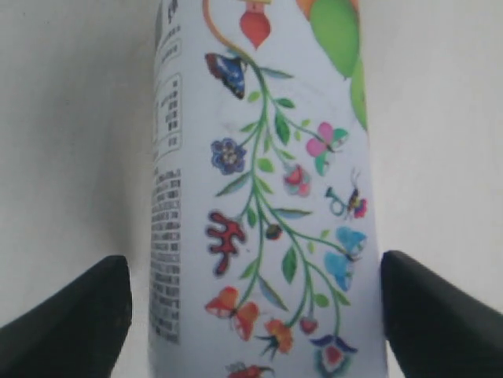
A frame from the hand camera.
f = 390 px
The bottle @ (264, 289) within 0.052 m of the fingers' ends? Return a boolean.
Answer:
True
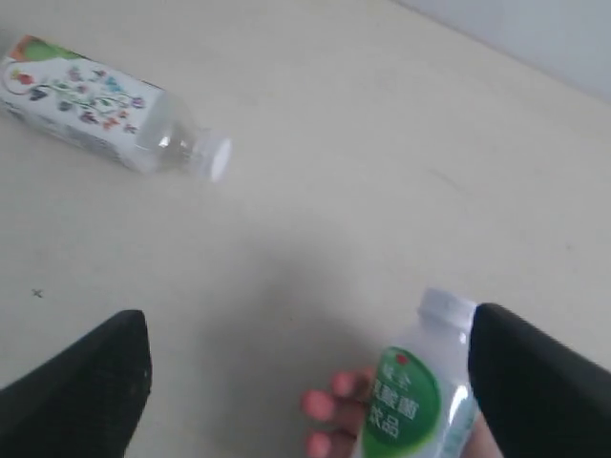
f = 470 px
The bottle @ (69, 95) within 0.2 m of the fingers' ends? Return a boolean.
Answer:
False
